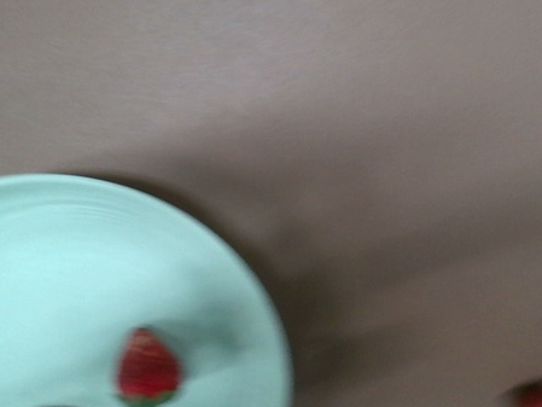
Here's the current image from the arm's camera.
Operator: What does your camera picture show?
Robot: It shows a strawberry on a light green plate, resting on a plain brownish-grey surface.
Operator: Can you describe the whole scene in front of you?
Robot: A pale mint-green plate sits on a plain brownish-grey surface, with a strawberry on it near the bottom of the view. Soft shadows fall across the surface, and part of a red object shows at the lower right corner. The picture is somewhat blurry.
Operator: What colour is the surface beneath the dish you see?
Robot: Brownish grey
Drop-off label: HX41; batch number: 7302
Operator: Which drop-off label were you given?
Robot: The drop-off label is HX41.
Operator: For this image, determine the depth of the plate located at x=5, y=262. In inches, please. Tell me briefly.
Robot: Somewhere near 8.5 inches.
